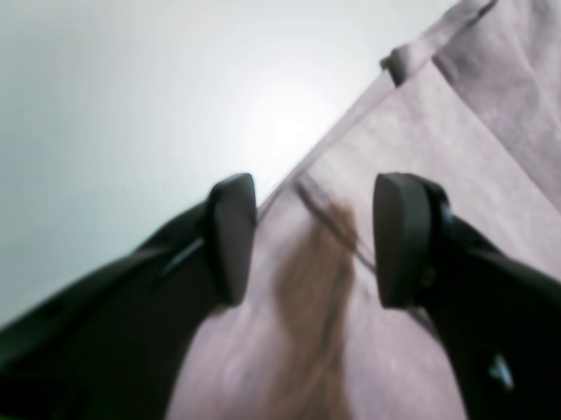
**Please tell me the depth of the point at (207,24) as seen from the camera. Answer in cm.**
roughly 14.3 centimeters

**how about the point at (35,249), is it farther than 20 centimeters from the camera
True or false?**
false

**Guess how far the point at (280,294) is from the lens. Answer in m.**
roughly 0.134 meters

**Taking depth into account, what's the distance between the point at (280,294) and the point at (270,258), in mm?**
roughly 16 millimeters

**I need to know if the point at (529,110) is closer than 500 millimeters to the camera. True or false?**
true

